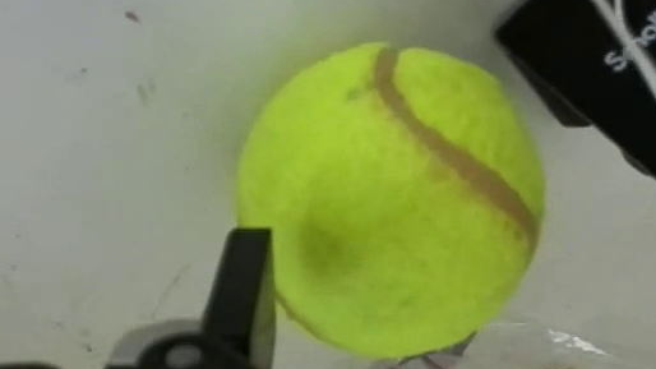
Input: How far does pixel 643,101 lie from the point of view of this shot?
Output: 18.9 cm
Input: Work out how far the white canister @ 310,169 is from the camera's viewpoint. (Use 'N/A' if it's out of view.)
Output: N/A
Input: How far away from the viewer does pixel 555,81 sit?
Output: 20.5 cm
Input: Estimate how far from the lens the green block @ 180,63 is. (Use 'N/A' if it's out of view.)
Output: N/A
